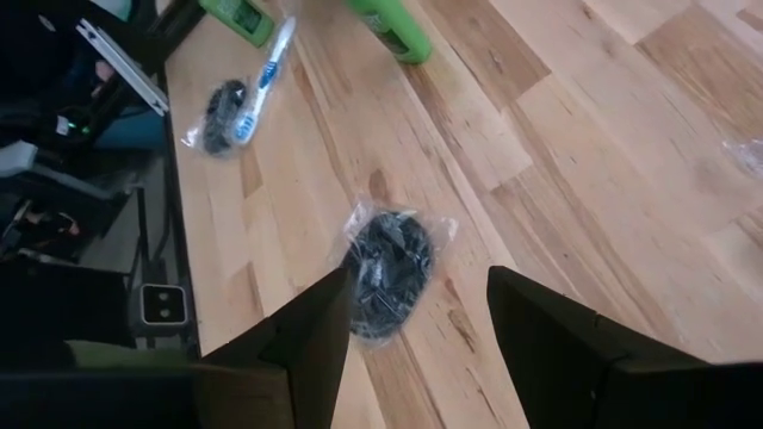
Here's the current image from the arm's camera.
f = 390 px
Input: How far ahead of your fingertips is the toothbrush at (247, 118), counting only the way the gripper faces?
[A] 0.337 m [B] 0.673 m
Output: A
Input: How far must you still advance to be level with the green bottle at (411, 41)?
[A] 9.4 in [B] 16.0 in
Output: A
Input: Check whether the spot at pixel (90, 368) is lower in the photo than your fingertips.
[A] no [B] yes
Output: B
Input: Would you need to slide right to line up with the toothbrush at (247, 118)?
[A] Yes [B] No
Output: B
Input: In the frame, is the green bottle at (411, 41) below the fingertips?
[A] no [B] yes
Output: A
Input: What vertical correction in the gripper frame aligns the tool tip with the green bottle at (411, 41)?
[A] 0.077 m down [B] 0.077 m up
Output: B
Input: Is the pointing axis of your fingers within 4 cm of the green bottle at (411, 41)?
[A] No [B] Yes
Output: A
